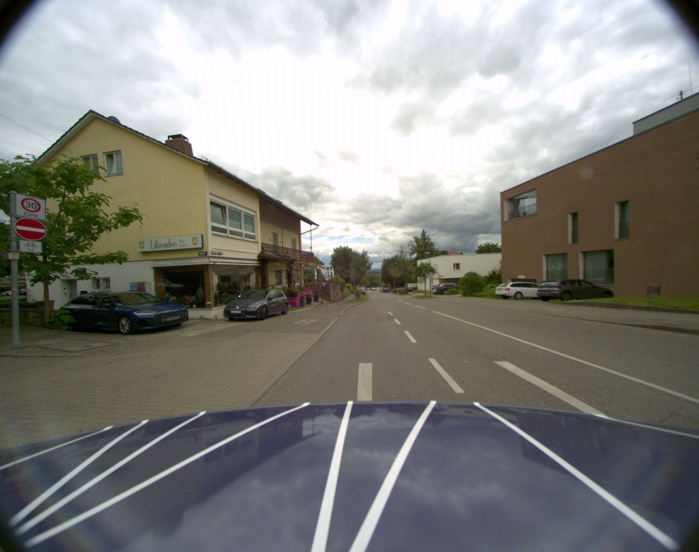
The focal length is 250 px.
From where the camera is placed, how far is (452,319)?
1108 centimetres

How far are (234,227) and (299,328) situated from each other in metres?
7.40

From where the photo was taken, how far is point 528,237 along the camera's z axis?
24.1 meters

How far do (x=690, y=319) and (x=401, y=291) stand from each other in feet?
130

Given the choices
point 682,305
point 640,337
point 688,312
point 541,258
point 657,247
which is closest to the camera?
point 640,337

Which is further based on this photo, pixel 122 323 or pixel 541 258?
pixel 541 258

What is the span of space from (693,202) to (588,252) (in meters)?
6.06

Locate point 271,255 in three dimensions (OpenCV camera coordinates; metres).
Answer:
(-5.25, -1.55, 16.27)

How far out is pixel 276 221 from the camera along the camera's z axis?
2071 cm

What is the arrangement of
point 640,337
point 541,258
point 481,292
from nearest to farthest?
point 640,337 < point 541,258 < point 481,292

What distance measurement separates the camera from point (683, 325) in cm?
775

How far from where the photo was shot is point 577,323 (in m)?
9.69

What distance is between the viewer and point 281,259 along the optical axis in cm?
1689

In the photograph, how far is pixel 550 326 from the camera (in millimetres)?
9116

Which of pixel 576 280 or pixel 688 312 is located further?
pixel 576 280

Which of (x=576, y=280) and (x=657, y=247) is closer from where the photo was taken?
(x=657, y=247)

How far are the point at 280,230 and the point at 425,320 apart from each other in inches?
606

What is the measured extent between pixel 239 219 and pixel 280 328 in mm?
7665

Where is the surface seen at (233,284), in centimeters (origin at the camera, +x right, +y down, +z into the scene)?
(-877, 42, 1842)

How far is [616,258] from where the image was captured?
1713 cm

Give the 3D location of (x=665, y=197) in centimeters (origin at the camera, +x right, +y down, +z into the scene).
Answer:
(1878, -486, 1463)

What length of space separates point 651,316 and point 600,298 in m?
6.98

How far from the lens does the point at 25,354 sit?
20.3 ft
